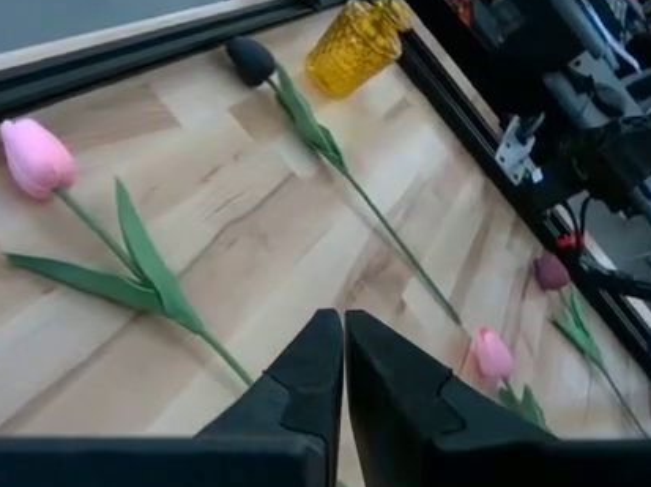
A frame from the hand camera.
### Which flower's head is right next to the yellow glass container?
The black tulip's head is next to the yellow glass container.

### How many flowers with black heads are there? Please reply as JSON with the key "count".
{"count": 1}

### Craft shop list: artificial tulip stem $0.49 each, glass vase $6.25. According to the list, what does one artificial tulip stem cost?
$0.49 each

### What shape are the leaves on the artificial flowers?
The leaves are long and narrow, tapering to a point.

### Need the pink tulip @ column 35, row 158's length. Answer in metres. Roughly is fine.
0.04 m

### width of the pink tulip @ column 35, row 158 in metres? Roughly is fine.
0.03 m

